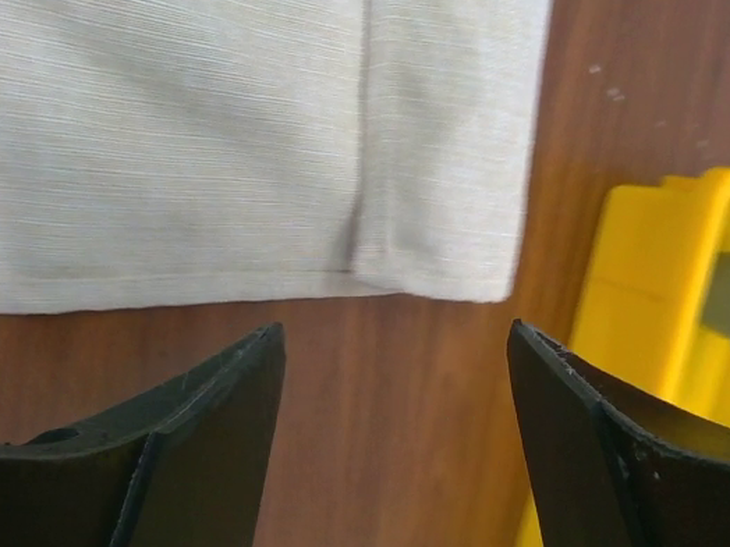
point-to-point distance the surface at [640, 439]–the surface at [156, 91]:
142 millimetres
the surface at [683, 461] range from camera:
56 millimetres
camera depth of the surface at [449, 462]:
262 millimetres
